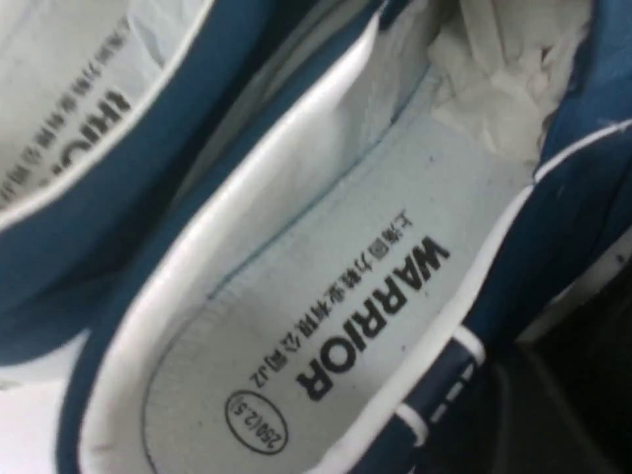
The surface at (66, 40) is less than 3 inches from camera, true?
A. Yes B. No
B. No
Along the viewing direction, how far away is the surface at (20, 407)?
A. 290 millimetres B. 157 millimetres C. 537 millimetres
B. 157 millimetres
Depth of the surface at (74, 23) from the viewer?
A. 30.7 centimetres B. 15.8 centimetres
B. 15.8 centimetres
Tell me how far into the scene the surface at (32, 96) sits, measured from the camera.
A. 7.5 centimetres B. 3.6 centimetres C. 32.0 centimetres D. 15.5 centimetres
D. 15.5 centimetres
